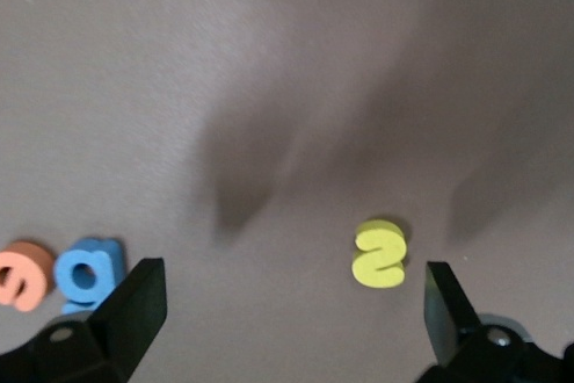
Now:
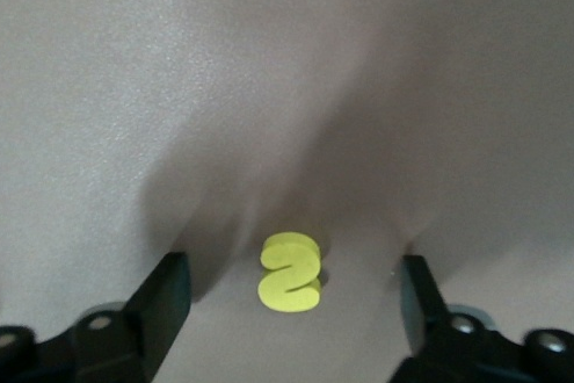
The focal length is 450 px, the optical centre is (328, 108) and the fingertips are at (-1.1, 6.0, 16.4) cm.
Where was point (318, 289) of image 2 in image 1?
[403, 269]
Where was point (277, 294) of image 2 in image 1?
[369, 272]
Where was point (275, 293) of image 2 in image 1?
[367, 271]
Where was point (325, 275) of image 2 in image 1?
[408, 256]
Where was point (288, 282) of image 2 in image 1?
[378, 262]
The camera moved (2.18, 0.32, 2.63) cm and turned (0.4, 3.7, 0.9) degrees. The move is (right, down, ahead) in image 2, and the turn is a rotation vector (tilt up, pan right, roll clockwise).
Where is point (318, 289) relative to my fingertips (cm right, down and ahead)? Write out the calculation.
Match in image 1: (403, 269)
Lens distortion: small
Corrected for the turn = (403, 269) rotated by (-0.4, -3.7, -0.9) degrees = (376, 270)
Parallax in x = 376 - 318 = 58 px
Pixels from centre = 376 - 328 = 48 px
Depth = (focal length * move right - pixels from centre * move ahead) / parallax = (450 * 2.18 - 48 * 2.63) / 58 = (981 - 126.24) / 58 = 854.76 / 58 = 14.7 cm
Right of the camera = (x - centre x) * depth / focal length = (318 - 328) * 14.7 / 450 = -0.3 cm
Down from the camera = (y - centre y) * depth / focal length = (289 - 108) * 14.7 / 450 = 5.9 cm
From the fingertips = (right, down, depth) - fingertips = (-0.3, 5.9, 14.7) - (-1.1, 6.0, 16.4) = (0.8, -0.1, -1.7) cm
If I closed now, would that point be between the fingertips? yes
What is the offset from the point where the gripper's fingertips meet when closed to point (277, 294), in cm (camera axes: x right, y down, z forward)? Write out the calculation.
Match in image 1: (369, 272)
Lens distortion: small
Corrected for the turn = (369, 272) rotated by (-0.4, -3.7, -0.9) degrees = (342, 274)
Parallax in x = 342 - 277 = 65 px
Pixels from centre = 342 - 328 = 14 px
Depth = (focal length * move right - pixels from centre * move ahead) / parallax = (450 * 2.18 - 14 * 2.63) / 65 = (981 - 36.82) / 65 = 944.18 / 65 = 14.5 cm
Right of the camera = (x - centre x) * depth / focal length = (277 - 328) * 14.5 / 450 = -1.6 cm
Down from the camera = (y - centre y) * depth / focal length = (294 - 108) * 14.5 / 450 = 6.0 cm
From the fingertips = (right, down, depth) - fingertips = (-1.6, 6.0, 14.5) - (-1.1, 6.0, 16.4) = (-0.5, 0.0, -1.9) cm
If I closed now, would that point be between the fingertips? yes
